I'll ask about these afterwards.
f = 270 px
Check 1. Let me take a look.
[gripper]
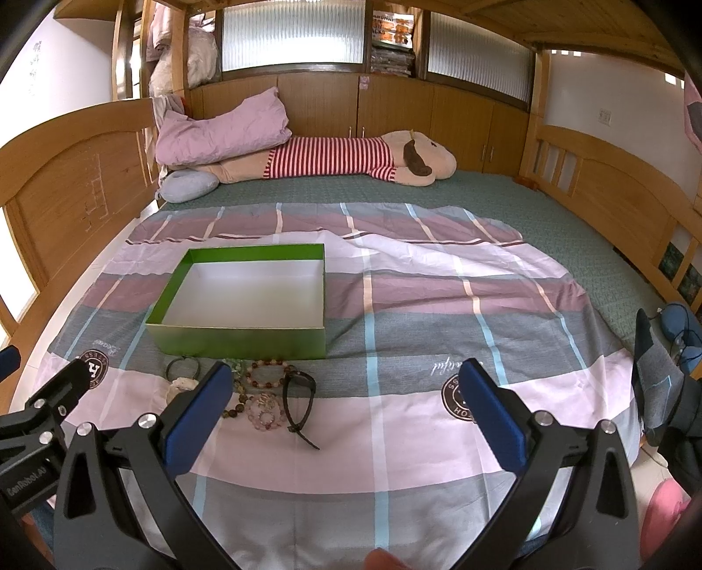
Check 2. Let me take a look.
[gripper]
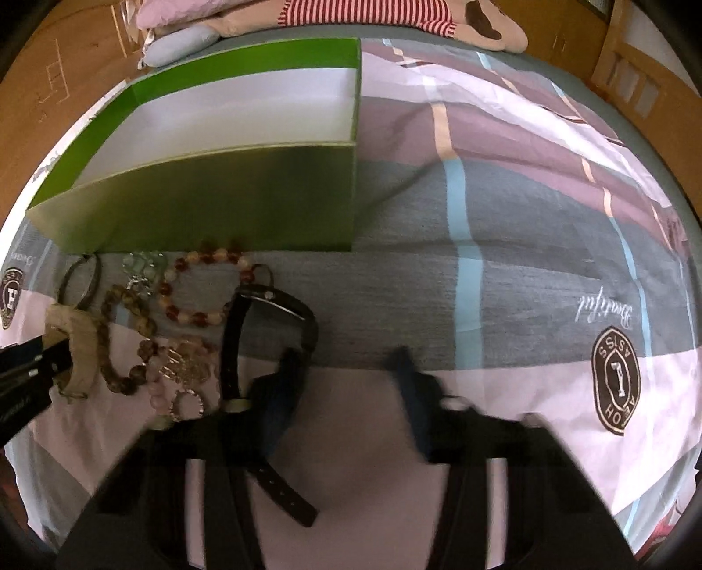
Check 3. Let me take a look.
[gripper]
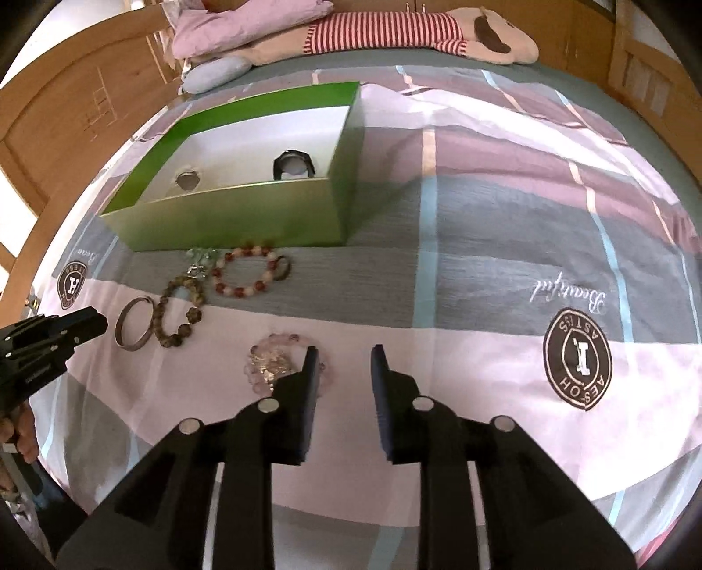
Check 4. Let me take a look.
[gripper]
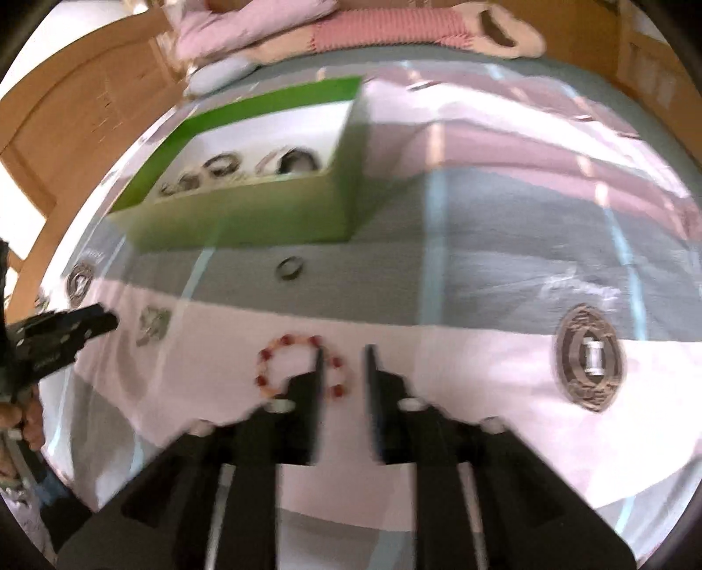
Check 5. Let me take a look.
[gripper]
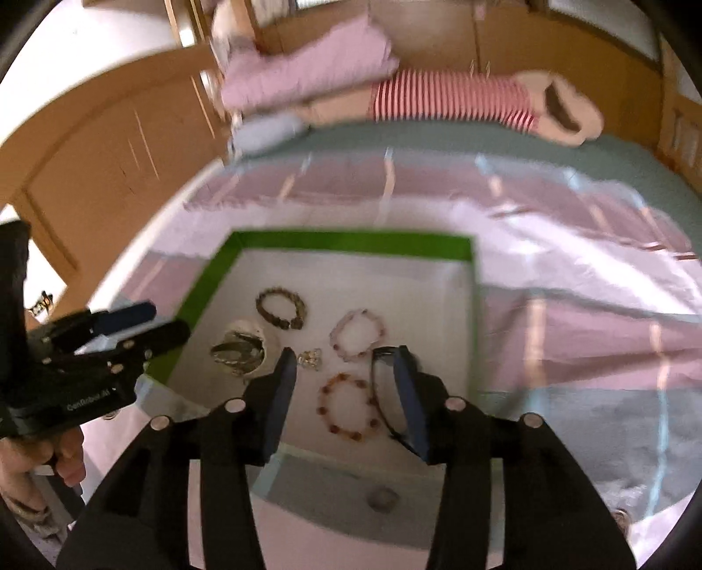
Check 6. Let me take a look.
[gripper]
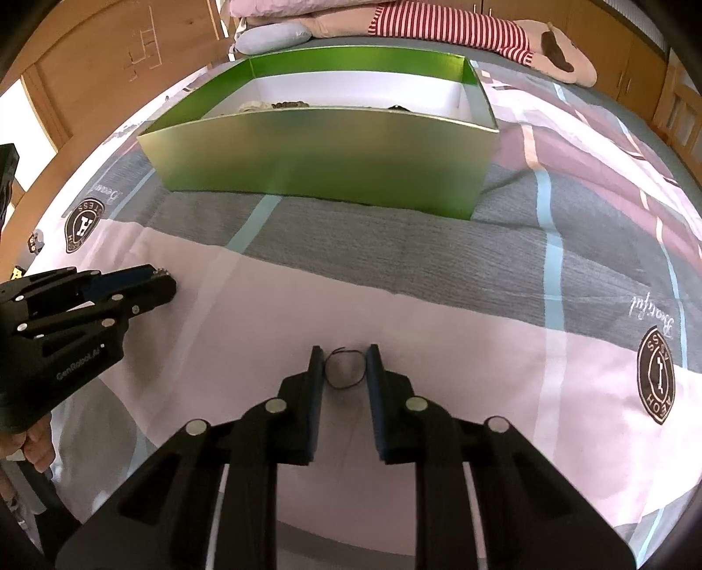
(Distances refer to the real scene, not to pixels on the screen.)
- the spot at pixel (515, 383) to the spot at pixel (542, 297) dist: 6cm
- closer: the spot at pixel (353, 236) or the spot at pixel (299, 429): the spot at pixel (299, 429)
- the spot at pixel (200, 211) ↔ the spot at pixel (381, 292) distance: 16cm
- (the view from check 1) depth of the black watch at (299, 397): 33cm
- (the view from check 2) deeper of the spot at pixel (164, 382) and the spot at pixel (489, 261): the spot at pixel (489, 261)
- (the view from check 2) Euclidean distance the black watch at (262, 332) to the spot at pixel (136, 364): 9cm
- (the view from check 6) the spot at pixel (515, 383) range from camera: 11cm
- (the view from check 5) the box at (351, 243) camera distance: 27cm
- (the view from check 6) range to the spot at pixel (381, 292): 15cm
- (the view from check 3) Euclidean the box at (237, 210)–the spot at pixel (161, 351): 14cm
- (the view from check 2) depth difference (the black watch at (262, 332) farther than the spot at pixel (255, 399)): 5cm
